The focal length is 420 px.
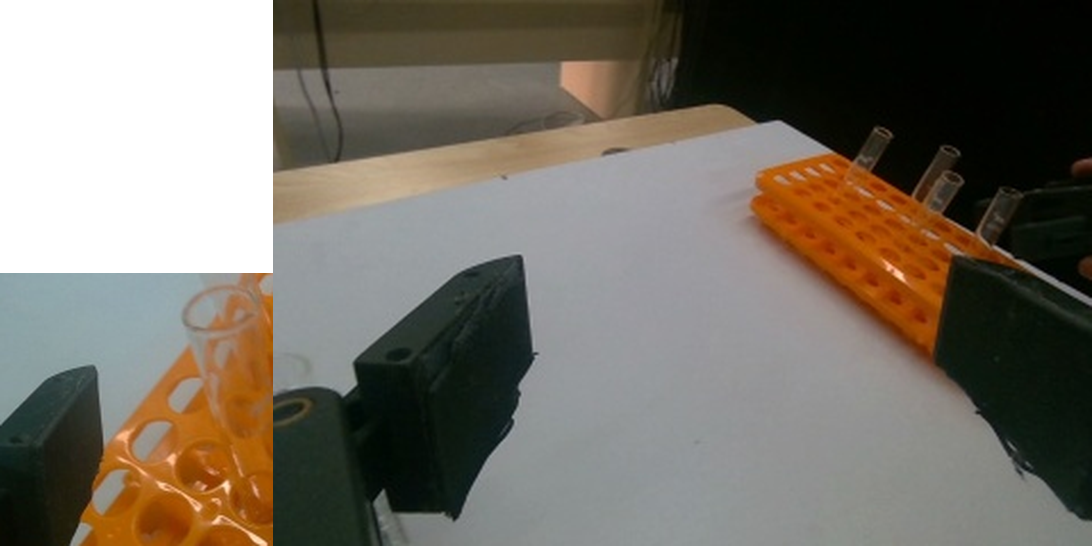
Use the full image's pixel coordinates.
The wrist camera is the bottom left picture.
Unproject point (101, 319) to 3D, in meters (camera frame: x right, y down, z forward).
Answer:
(-0.022, -0.061, 0.287)

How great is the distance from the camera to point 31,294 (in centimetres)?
34.0

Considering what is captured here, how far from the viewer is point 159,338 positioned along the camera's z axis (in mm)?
255

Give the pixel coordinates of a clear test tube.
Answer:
(233, 371)

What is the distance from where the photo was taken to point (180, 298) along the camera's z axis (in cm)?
27.0

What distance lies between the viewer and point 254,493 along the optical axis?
0.12 metres

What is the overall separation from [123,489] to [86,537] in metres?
0.02

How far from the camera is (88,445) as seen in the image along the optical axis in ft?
0.31

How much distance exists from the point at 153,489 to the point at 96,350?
15.0 cm

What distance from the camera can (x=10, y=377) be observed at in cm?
28.7

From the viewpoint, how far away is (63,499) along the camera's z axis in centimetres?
8.2

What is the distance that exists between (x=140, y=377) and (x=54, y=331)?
3.54 inches

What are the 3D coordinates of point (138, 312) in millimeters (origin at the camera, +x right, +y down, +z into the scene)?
(2, -65, 278)

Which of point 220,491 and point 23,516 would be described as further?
point 220,491

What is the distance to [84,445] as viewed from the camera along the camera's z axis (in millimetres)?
94

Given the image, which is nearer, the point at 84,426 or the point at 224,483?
the point at 84,426

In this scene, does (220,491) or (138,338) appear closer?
(220,491)

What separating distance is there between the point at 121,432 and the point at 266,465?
2.29 inches
